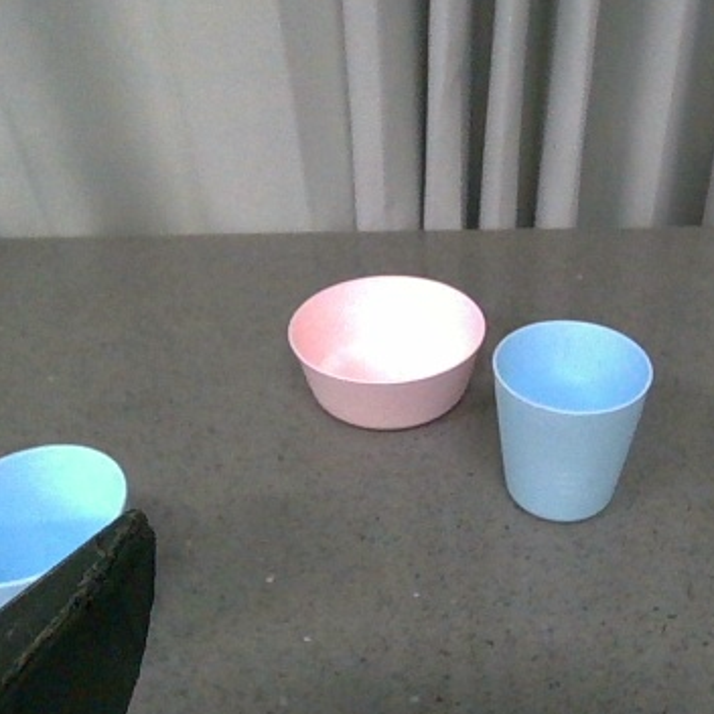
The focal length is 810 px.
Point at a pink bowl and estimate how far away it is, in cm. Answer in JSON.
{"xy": [384, 343], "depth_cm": 55.3}
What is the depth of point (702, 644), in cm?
35.9
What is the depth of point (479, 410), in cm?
50.8
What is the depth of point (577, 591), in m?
0.39
